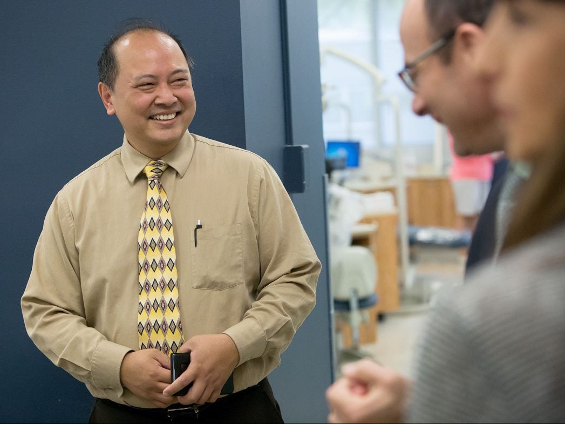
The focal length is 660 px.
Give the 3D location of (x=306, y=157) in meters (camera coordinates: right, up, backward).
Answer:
(0.10, 0.21, -2.62)

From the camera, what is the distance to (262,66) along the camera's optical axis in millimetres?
2397

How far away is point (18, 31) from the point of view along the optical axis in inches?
92.9

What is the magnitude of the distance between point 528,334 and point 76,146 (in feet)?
6.85

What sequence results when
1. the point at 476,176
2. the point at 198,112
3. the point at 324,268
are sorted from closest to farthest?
the point at 198,112
the point at 324,268
the point at 476,176

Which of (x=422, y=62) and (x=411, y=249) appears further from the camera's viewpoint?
(x=411, y=249)

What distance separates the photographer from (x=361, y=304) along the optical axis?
14.8 feet

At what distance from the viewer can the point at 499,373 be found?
54cm

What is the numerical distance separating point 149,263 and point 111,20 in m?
1.00

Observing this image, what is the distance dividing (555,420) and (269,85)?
2.04 metres

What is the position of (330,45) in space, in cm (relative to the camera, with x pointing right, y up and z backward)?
(61, 213, -847)

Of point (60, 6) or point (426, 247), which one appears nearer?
point (60, 6)

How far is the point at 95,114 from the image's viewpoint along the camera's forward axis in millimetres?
2349

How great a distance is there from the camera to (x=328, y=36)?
8.59 m

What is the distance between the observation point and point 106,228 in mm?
1831

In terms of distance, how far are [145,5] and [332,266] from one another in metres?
2.62

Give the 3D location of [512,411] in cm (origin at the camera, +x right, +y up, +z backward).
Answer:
(19, -16, -55)

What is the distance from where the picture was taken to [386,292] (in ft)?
18.5

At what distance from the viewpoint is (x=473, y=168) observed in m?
5.78

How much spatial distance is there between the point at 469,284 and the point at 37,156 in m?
2.11

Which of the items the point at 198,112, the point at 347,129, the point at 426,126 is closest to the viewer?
the point at 198,112

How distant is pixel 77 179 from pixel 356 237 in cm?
380

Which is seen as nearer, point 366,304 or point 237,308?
point 237,308
